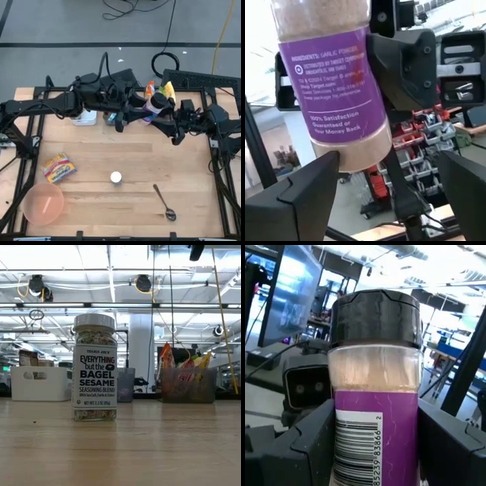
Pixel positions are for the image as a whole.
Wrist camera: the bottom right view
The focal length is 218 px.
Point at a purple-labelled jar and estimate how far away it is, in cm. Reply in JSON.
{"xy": [374, 379], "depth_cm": 8.7}
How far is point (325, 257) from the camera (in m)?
5.055
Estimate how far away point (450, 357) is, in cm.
453.7
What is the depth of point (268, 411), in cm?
237.6
